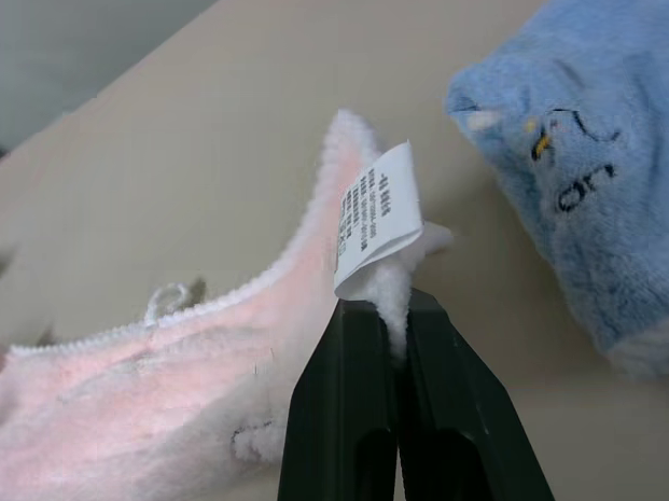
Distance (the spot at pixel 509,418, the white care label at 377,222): 4.2 cm
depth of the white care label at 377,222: 8.5 cm
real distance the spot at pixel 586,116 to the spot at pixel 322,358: 12.2 cm
